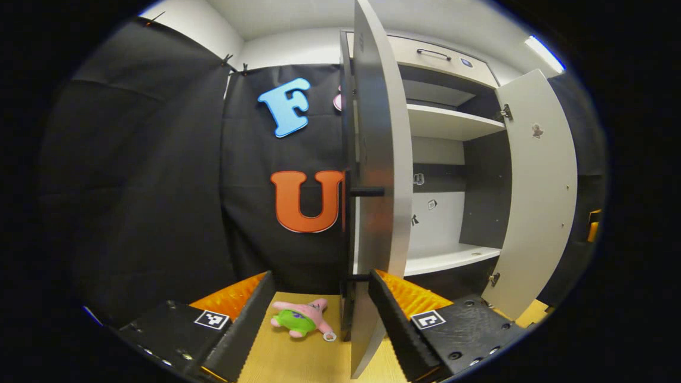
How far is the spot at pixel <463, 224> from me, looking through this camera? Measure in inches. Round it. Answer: 27 inches
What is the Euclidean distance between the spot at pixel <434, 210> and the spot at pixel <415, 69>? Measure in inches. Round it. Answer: 23 inches
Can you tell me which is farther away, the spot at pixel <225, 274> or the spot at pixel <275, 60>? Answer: the spot at pixel <275, 60>
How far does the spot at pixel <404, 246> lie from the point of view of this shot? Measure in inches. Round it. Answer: 5 inches
